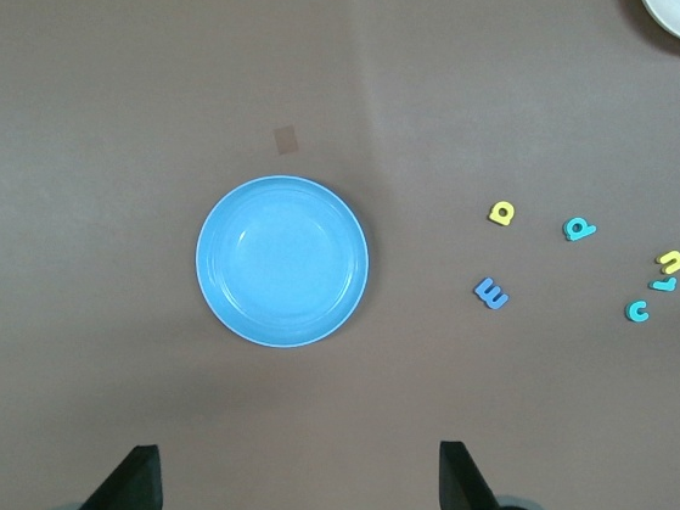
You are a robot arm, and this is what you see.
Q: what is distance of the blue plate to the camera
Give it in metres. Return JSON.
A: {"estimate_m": 0.559}
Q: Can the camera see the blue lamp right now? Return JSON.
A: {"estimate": false}
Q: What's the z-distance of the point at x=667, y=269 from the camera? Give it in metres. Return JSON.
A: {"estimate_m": 0.556}
